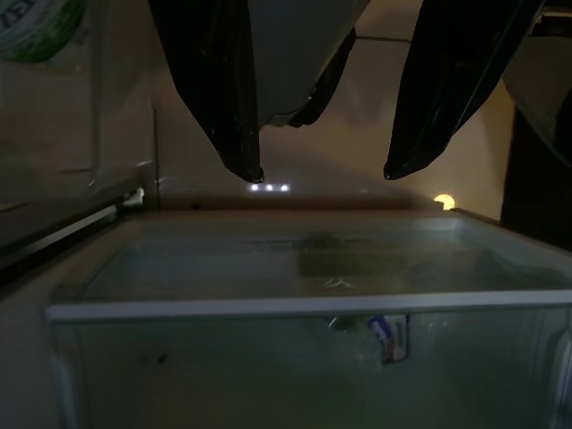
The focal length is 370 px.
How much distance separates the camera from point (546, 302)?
331mm

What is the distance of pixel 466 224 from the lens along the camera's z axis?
53.3cm

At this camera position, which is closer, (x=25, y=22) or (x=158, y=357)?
(x=25, y=22)

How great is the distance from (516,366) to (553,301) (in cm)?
11.0

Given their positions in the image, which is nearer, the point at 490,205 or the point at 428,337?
the point at 428,337

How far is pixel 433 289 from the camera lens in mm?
328

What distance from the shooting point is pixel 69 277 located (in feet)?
1.062

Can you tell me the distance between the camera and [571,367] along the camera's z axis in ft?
1.137

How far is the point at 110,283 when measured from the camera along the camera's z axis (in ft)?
1.078

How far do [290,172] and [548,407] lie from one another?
0.439 m

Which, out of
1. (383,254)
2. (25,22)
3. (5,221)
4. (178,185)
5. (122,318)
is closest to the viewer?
(25,22)

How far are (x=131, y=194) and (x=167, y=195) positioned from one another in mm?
62

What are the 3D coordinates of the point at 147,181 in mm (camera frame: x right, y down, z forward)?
(-221, -52, 585)

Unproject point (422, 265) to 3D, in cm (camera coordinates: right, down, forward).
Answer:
(15.1, 5.6, 40.0)

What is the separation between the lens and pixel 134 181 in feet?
1.751

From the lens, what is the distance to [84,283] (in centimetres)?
32.6

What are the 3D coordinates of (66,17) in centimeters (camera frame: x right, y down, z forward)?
(-8.8, -7.9, 14.7)

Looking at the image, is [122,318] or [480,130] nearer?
[122,318]

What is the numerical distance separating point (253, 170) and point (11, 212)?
22.3cm

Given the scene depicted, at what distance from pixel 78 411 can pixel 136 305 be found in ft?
0.384

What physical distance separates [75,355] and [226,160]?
303 mm

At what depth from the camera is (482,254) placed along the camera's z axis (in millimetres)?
437

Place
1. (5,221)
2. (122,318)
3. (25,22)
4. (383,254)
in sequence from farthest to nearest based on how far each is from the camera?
1. (383,254)
2. (122,318)
3. (5,221)
4. (25,22)
